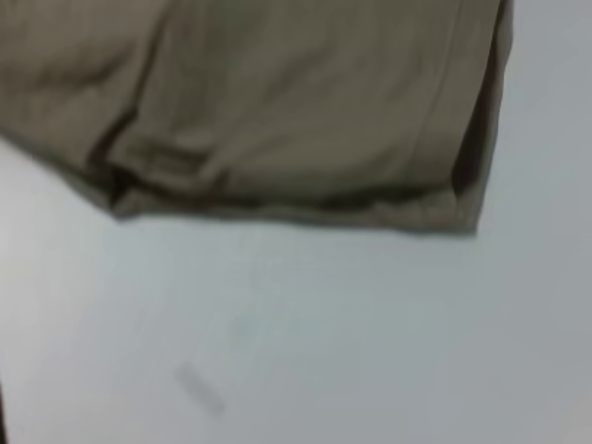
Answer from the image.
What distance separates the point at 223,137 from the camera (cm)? 47.5
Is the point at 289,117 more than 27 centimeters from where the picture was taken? yes
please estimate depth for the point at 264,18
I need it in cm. 50.9
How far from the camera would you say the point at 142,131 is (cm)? 46.0
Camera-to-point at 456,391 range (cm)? 45.4
